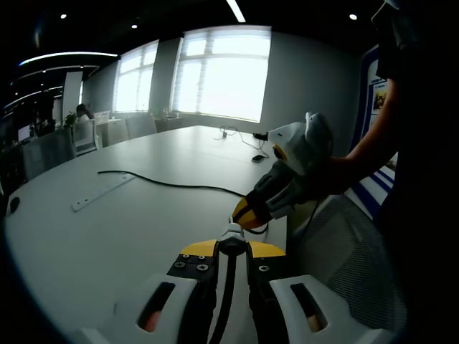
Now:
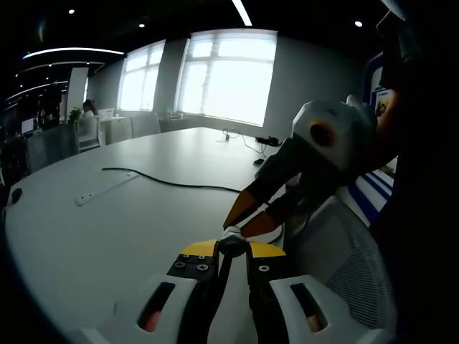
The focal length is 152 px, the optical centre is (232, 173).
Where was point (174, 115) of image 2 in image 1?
[170, 114]
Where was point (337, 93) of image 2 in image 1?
[333, 88]
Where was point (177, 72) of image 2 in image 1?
[171, 71]
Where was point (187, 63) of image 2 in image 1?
[181, 62]
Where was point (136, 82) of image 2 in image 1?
[131, 84]
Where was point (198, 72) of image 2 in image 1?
[192, 71]
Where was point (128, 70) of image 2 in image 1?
[122, 72]
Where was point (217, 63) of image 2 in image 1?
[212, 61]
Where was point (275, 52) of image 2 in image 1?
[270, 48]
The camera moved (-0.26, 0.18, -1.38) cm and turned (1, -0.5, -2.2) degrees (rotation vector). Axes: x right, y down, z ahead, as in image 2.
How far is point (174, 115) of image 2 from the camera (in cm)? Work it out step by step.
Same point in image 1: (170, 114)
Lens distortion: too large to triangulate
Depth by eye: about 280.2 cm
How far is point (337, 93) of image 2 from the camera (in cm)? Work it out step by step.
Same point in image 1: (333, 88)
Lens distortion: too large to triangulate
Depth by eye: about 161.7 cm
